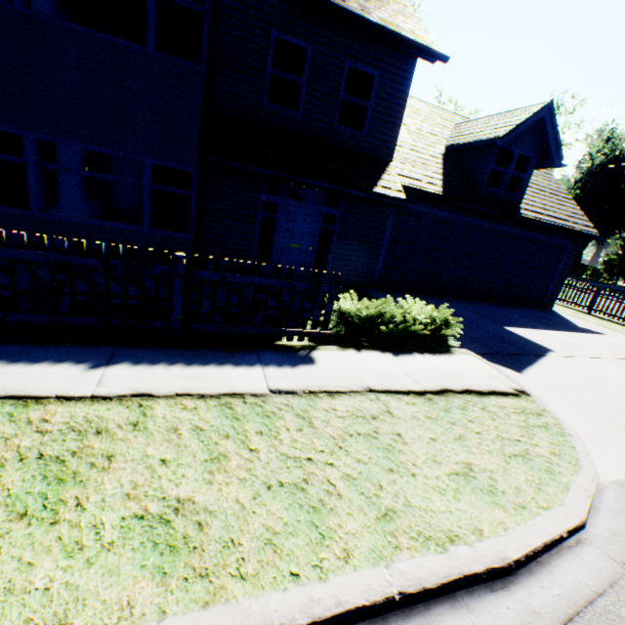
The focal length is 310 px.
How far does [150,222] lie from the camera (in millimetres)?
7281

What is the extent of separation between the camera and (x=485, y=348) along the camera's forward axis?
7086 millimetres

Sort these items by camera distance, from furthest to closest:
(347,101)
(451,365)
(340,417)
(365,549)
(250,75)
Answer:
(347,101), (250,75), (451,365), (340,417), (365,549)

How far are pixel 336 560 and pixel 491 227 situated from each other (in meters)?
12.7

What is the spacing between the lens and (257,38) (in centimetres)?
757

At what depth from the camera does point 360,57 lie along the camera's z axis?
839cm

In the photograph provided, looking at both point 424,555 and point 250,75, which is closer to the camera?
point 424,555

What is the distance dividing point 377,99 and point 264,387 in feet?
29.5

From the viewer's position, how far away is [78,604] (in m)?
1.57

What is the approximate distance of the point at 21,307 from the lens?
3.88 metres

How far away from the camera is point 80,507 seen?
2.02m

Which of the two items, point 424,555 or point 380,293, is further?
point 380,293

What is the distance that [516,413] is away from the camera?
4289 millimetres

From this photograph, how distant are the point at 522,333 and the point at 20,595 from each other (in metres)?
10.6

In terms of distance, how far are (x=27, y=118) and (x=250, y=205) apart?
4.73 metres

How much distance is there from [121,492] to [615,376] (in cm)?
922

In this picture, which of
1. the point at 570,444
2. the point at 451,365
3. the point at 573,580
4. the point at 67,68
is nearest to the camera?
the point at 573,580

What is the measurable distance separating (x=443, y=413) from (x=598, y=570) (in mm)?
1777

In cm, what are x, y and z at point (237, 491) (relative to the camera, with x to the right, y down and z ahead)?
(-56, 135, 235)

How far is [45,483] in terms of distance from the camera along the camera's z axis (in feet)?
6.97

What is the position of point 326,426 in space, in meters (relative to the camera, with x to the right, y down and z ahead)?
(0.15, 1.19, 3.26)

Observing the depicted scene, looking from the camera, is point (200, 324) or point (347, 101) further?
point (347, 101)

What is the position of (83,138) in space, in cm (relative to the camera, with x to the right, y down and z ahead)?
(-465, -354, 635)
